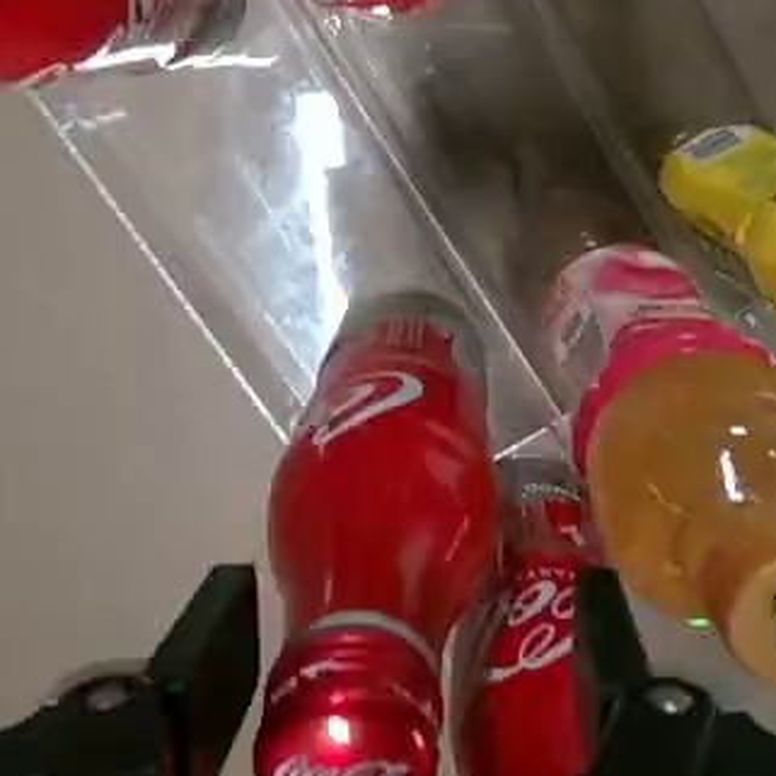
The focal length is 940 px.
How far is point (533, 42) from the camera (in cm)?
43.9
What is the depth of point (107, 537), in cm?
49.8
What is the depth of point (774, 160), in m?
0.363
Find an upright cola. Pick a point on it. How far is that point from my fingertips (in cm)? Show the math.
Where the fingertips would meet: at (418, 607), depth ~ 15.6 cm
Upright cola: at (380, 511), depth ~ 17.9 cm
Forward = object depth - fingertip depth = 17.9 - 15.6 = 2.3 cm
Right of the fingertips ~ -0.8 cm
Down from the fingertips ~ -1.1 cm
Straight-line distance = sqrt(forward**2 + right**2 + down**2) = sqrt(2.3**2 + (-0.8)**2 + (-1.1)**2) = 2.7 cm
